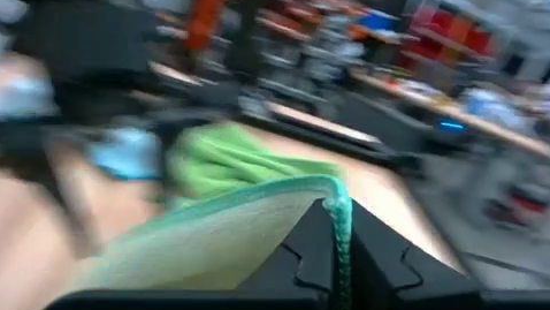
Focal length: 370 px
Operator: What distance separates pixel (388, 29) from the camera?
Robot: 4.29 m.
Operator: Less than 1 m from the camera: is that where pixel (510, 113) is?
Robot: No.
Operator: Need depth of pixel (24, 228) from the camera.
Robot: 0.34 m.
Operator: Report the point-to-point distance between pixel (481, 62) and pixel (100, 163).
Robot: 4.69 m.
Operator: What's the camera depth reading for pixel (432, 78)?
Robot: 2.93 m.
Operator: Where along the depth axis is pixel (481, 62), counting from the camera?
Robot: 4.19 m.
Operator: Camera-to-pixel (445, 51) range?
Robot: 4.30 m.
